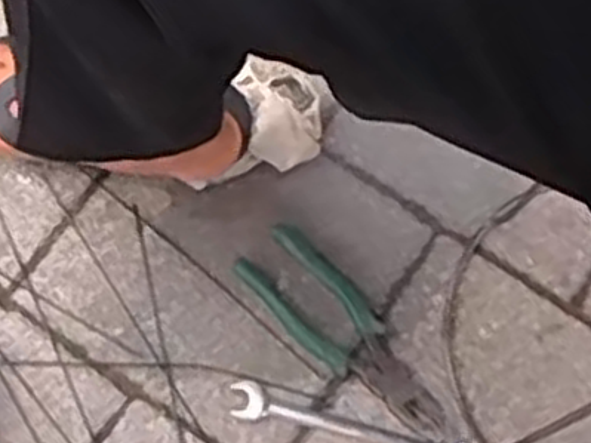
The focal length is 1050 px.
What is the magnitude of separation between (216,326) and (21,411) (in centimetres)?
16.4

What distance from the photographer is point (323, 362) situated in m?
0.830

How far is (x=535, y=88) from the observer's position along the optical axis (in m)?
0.475

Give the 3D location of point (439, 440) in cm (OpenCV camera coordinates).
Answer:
(10.9, 16.7, 81.1)

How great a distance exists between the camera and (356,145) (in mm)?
897

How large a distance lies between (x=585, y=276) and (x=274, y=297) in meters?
0.250

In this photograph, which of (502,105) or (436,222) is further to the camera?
(436,222)

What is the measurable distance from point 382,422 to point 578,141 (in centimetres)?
37.9

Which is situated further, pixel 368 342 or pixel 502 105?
pixel 368 342

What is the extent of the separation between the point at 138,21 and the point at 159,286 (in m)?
0.402

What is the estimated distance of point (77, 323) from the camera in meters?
0.825

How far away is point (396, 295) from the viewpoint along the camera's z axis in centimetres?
85.0

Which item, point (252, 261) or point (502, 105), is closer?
point (502, 105)

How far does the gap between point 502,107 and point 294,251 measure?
37.7 cm

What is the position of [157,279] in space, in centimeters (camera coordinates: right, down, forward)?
(-11.1, 4.7, 84.2)

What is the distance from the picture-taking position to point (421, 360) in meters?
0.833

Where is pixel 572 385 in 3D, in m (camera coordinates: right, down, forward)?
(0.213, 0.127, 0.831)

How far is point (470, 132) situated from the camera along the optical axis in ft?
1.705

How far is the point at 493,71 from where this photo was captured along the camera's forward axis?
474 millimetres

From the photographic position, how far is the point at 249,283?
84.4 centimetres

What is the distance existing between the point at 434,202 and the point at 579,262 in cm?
12.5
